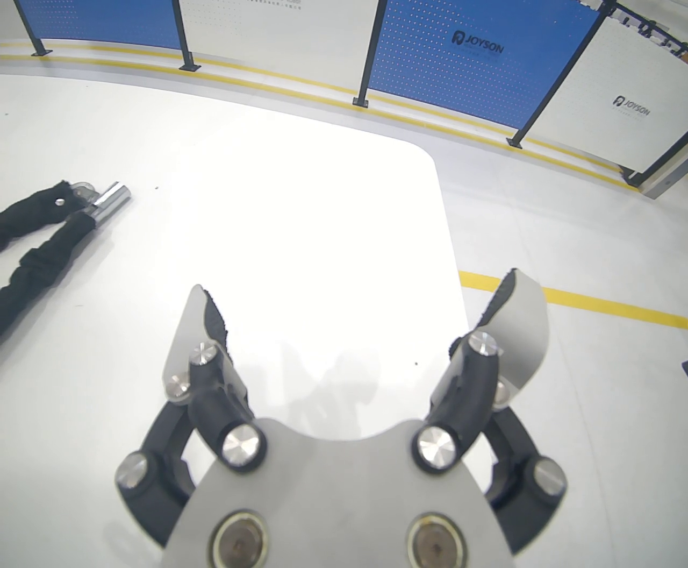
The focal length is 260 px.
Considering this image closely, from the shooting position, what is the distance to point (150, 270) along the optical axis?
22.6 centimetres

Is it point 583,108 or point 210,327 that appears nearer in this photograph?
point 210,327

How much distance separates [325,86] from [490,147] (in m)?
1.618

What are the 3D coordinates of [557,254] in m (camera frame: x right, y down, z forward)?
(1.383, -0.128, 1.601)

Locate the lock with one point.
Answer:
(44, 206)

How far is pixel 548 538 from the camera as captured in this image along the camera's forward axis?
0.773m

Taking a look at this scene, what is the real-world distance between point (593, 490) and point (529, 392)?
40.8 centimetres

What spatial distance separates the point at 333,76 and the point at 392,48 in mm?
539

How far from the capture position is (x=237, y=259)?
249 mm

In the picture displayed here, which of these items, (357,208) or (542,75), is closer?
(357,208)

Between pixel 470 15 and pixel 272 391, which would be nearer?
pixel 272 391

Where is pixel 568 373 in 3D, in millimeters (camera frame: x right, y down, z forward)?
(1053, 460, 1143)

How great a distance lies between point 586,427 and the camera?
100.4 centimetres

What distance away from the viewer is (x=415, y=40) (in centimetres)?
192.9

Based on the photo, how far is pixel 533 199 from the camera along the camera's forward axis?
1.917 metres

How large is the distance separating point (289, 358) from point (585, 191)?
3.053 metres

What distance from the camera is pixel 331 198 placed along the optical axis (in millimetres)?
321

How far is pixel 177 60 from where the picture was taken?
2.207m
